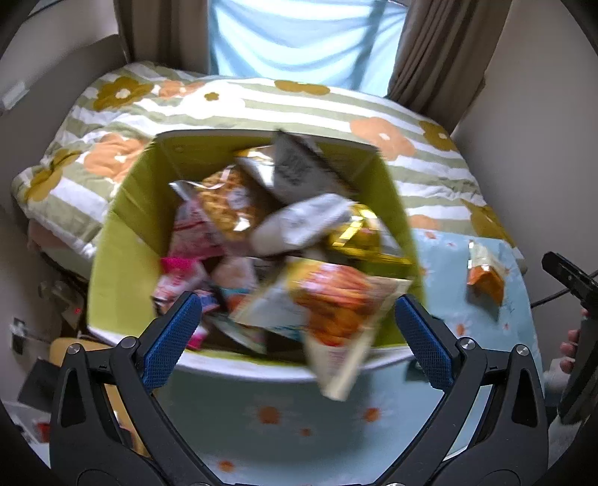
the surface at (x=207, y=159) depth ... 11.2 inches
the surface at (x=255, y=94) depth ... 33.8 inches
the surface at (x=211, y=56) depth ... 41.3 inches
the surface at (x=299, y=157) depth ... 8.2 inches
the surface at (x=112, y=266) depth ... 6.7 inches
